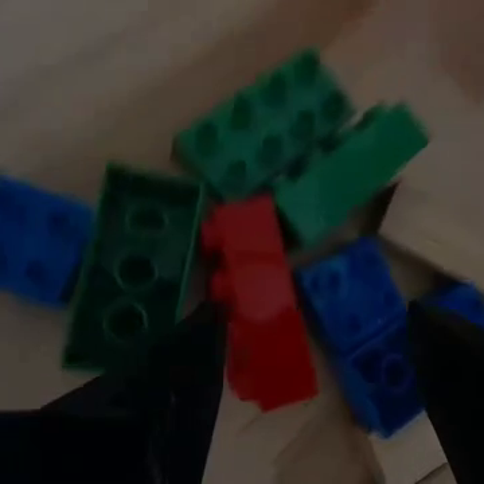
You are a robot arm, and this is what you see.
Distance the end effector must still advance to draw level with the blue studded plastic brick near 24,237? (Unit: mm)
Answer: 26 mm.
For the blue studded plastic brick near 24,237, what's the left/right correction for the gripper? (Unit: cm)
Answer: Left by 8.6 cm.
